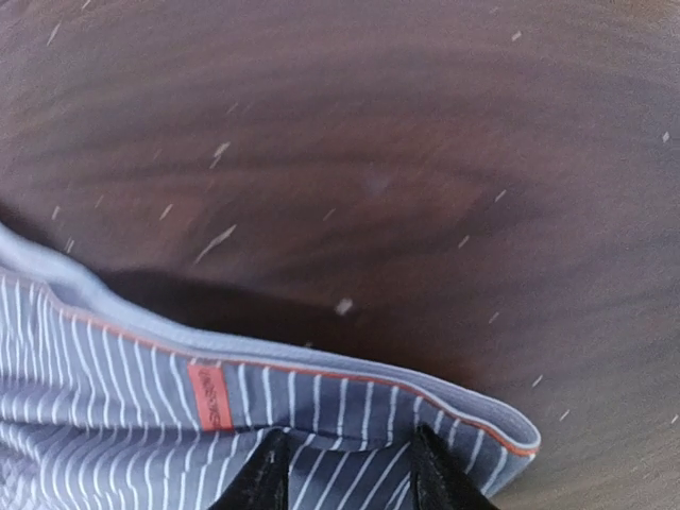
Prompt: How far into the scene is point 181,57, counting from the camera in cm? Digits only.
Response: 9.8

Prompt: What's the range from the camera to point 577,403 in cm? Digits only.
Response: 9.1

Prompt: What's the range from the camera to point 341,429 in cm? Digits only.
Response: 9.1

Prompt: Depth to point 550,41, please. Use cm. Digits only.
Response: 9.1

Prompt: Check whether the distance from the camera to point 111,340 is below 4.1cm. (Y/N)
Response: N

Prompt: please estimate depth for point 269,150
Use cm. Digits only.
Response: 9.6

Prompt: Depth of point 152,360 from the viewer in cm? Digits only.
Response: 9.2

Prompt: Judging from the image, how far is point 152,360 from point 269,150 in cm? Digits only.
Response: 6.9

